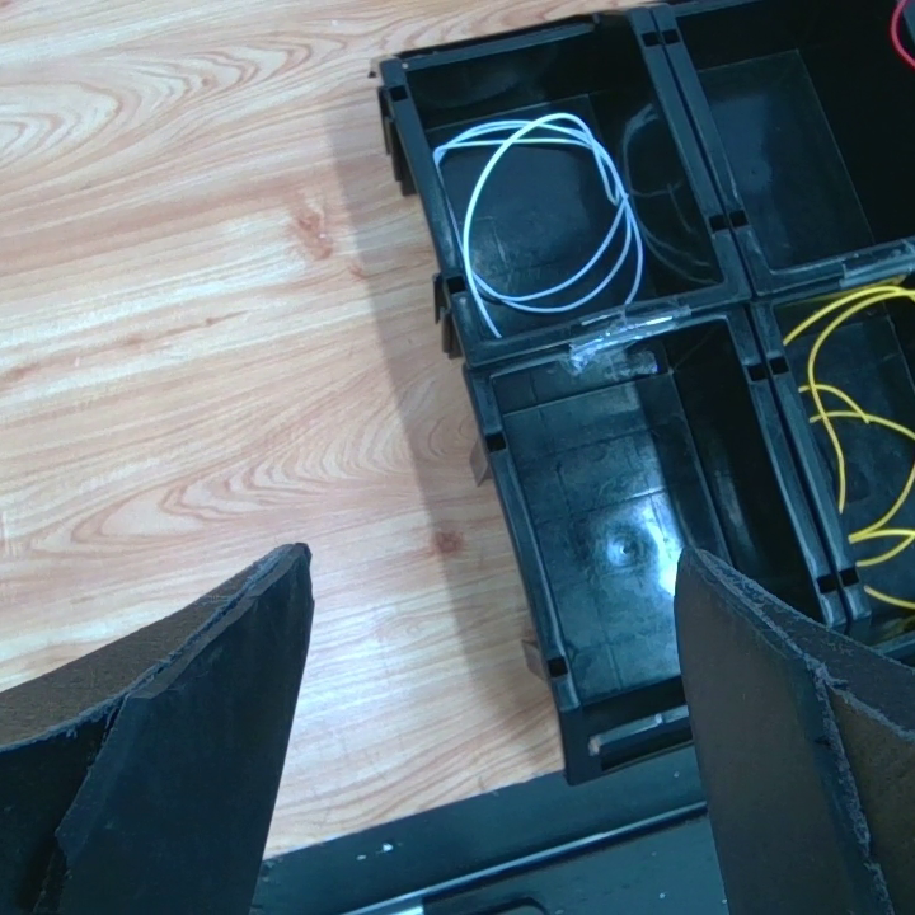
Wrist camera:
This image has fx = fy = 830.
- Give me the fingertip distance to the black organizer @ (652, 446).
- 26.9 cm
